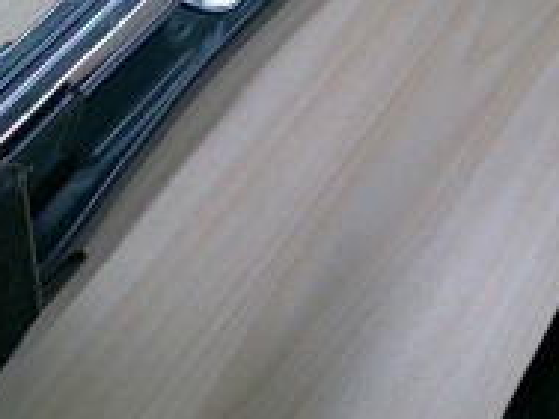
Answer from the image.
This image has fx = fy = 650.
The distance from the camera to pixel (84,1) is sixteen centimetres.
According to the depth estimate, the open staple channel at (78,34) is sixteen centimetres from the camera.
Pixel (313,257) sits nineteen centimetres from the camera.
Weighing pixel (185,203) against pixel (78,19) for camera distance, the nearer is pixel (78,19).
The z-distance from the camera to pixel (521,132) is twenty-one centimetres.
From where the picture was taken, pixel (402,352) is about nineteen centimetres away.
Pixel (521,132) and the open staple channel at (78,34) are fourteen centimetres apart.
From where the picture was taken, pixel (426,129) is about twenty-one centimetres away.
